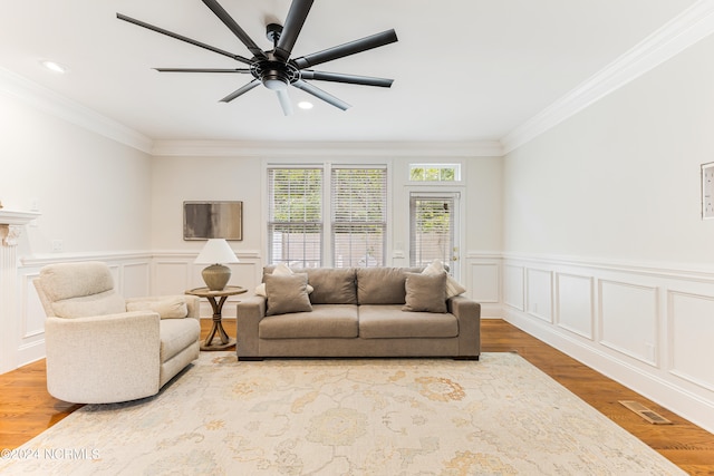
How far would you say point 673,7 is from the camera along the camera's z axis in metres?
2.15

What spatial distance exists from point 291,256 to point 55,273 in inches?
117

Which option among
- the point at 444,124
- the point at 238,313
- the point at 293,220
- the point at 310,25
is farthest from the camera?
the point at 293,220

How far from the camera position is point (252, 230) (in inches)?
205

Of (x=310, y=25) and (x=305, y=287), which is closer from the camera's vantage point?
(x=310, y=25)

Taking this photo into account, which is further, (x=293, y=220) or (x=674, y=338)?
(x=293, y=220)

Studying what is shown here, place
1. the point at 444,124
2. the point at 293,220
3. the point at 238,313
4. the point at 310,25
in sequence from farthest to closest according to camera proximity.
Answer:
1. the point at 293,220
2. the point at 444,124
3. the point at 238,313
4. the point at 310,25

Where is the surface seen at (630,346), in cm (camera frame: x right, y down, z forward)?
(221, 87, 279)

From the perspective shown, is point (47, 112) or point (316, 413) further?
point (47, 112)

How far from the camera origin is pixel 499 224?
5.21m

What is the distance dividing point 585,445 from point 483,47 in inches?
107

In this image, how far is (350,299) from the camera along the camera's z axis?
157 inches

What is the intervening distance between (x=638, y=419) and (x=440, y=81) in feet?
9.78

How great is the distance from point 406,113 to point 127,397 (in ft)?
12.1

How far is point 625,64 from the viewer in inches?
109

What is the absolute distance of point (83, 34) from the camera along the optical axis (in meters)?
2.44

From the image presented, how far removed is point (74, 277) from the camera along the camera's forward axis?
8.72 ft

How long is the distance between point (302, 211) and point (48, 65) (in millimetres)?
3124

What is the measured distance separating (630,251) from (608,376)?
110 cm

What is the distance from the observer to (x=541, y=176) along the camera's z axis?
4.14 m

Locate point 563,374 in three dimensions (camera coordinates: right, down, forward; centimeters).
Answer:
(183, 121, 307)

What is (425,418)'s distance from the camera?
2283mm

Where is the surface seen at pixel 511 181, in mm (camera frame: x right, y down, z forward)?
(2200, -810, 4926)
